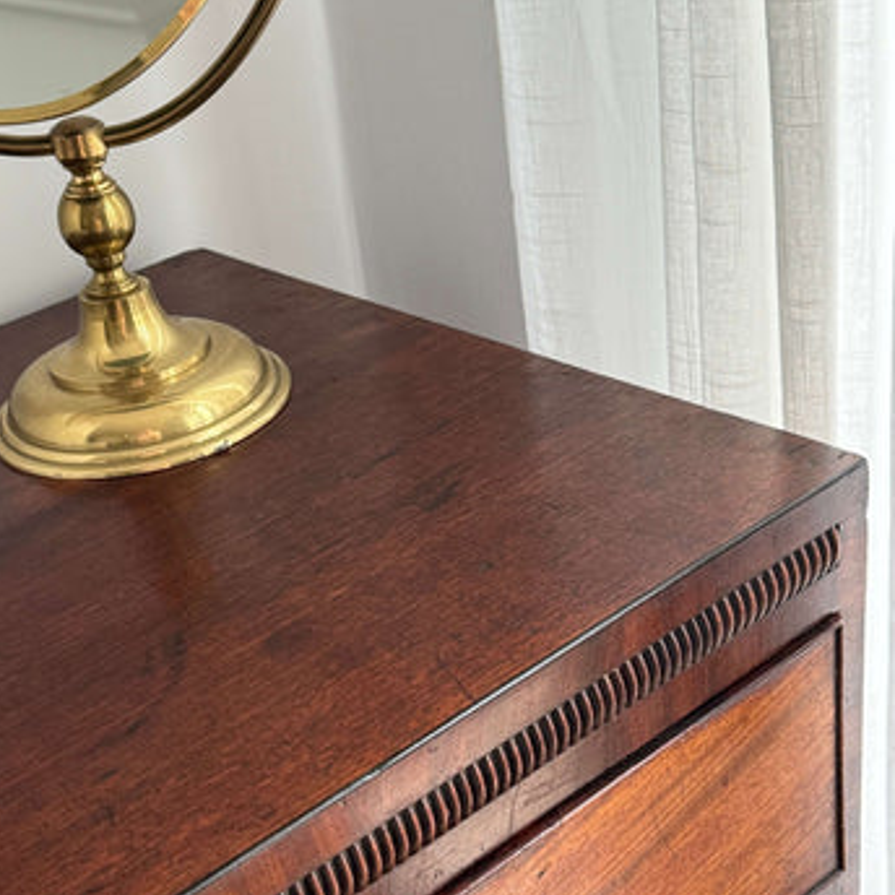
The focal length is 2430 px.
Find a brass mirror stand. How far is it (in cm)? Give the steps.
Position in the image: (128, 355)
Edges: (68, 120), (157, 469)
Apparent size = sqrt((157 - 68)**2 + (469 - 120)**2) = 360 px
Physical size ~ 16.8 cm
Depth = focal length * physical size / apparent size = 2430 * 16.8 / 360 = 113.4 cm
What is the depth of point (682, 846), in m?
1.022
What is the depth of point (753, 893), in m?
1.068
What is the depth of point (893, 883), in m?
1.290
